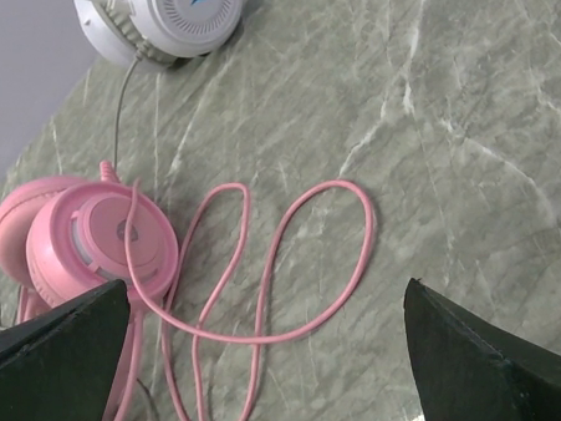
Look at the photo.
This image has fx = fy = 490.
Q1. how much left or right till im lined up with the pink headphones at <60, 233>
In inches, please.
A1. left by 5.5 in

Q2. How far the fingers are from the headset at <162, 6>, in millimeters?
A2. about 304 mm

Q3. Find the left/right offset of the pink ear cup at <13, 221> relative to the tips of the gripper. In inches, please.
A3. left by 7.8 in

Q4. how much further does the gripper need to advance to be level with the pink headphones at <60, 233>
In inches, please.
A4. about 4.7 in

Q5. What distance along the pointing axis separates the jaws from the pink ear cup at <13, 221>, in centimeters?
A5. about 16.0 cm

